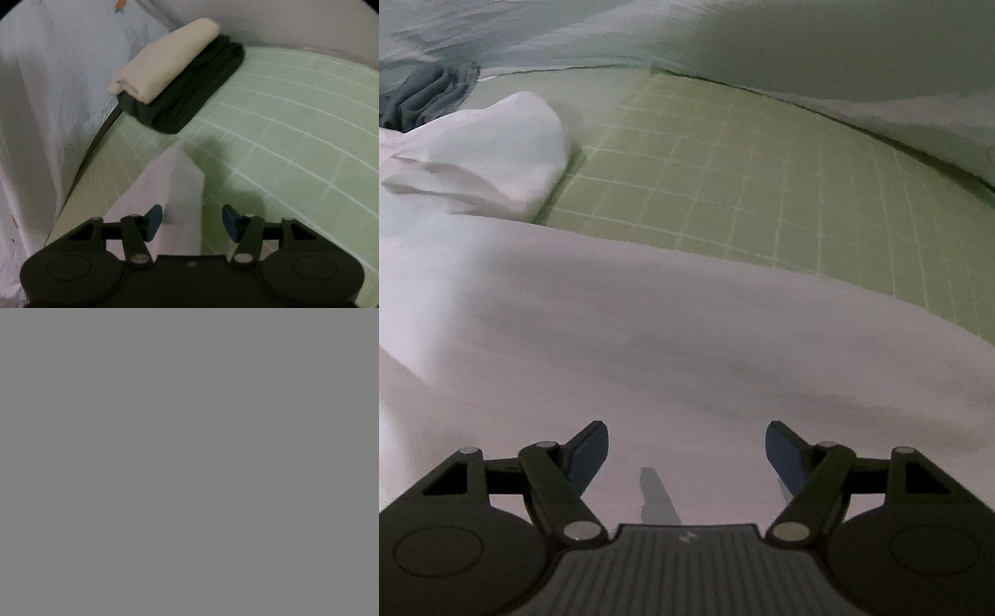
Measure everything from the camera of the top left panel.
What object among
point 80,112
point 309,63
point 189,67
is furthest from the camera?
point 80,112

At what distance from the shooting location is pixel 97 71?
1.181 ft

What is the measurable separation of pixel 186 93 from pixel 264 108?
4.62 inches

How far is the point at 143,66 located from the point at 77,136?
324 millimetres

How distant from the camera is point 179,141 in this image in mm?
256

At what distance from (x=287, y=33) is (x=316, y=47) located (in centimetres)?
5.2

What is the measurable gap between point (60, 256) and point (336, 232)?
0.172 m

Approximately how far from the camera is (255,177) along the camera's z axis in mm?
164

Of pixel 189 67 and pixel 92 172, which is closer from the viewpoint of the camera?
pixel 189 67

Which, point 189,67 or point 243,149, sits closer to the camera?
point 243,149

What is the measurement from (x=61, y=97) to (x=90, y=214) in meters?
0.305

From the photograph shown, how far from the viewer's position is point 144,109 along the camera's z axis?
25.3cm

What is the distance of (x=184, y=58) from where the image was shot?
22.0 centimetres

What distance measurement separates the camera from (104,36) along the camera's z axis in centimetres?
31.7

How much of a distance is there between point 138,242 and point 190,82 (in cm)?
24.0

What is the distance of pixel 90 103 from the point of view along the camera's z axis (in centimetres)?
39.6

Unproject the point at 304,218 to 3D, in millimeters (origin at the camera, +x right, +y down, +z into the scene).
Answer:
(91, 45, 119)

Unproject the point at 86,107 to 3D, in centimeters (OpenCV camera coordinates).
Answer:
(-28.6, -15.1, 39.4)

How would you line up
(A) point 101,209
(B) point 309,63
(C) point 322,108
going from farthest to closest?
1. (A) point 101,209
2. (B) point 309,63
3. (C) point 322,108

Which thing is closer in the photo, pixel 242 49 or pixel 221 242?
pixel 221 242

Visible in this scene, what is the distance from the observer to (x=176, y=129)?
0.261m

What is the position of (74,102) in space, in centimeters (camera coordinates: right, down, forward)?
(-31.1, -16.1, 36.8)

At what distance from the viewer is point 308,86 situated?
0.548ft
